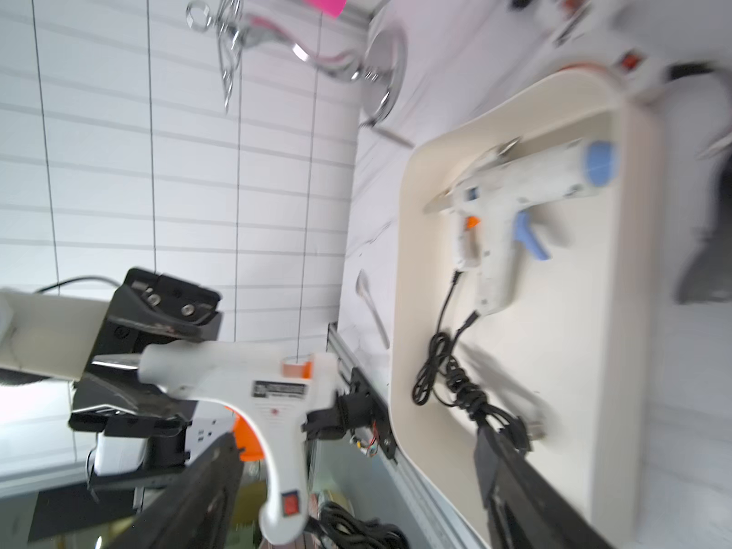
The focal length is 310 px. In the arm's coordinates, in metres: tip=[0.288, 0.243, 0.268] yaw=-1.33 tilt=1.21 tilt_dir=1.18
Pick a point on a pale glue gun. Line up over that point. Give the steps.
Pale glue gun: pixel (492, 195)
Spot straight below the gripper: (711, 381)
Offset right in the image ~ -0.120 m
Offset up in the image ~ 0.149 m
Image right, in the arm's axes = (cos(yaw), sin(yaw)) = (cos(-1.33), sin(-1.33)) = (0.238, -0.971)
Image up, in the arm's axes = (-sin(yaw), cos(yaw)) = (0.971, 0.238)
Move = offset right * image right + offset up * image up = -0.120 * (0.238, -0.971) + 0.149 * (0.971, 0.238) = (0.116, 0.152) m
New position = tip + move = (0.288, 0.243) + (0.116, 0.152) = (0.404, 0.395) m
Distance to move = sqrt(0.116**2 + 0.152**2) = 0.191 m
Already lined up (within 0.02 m)? 0.191 >= 0.02, so no
